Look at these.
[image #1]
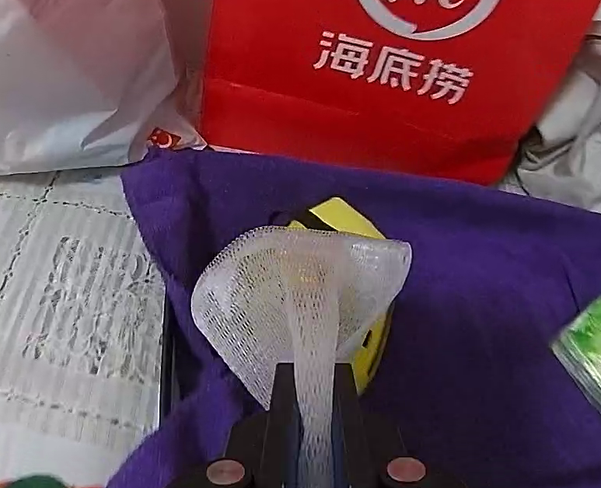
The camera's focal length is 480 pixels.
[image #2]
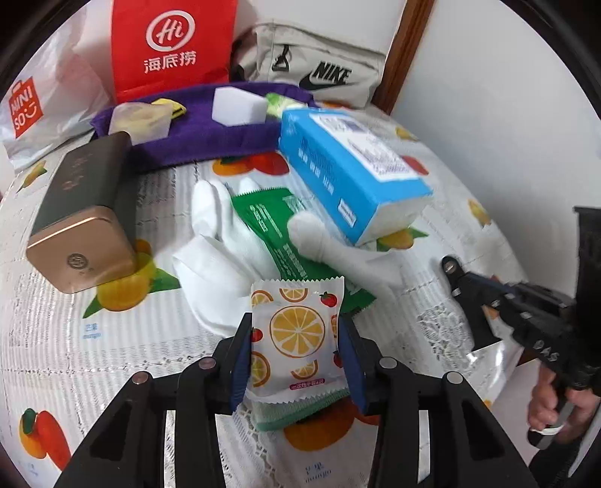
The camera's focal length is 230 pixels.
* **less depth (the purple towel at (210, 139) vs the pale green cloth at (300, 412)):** The pale green cloth
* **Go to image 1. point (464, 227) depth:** 31.3 cm
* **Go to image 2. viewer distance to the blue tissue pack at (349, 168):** 16.7 cm
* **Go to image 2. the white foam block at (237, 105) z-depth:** 23.3 cm
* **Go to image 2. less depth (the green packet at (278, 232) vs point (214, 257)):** Point (214, 257)
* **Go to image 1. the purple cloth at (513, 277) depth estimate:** 30.6 cm
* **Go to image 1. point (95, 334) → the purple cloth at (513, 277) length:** 26.4 cm
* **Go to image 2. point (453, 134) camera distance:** 44.6 cm
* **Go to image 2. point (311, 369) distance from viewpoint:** 10.1 cm
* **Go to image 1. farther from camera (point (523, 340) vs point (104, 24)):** Point (523, 340)
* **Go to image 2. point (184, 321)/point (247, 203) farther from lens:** Point (247, 203)
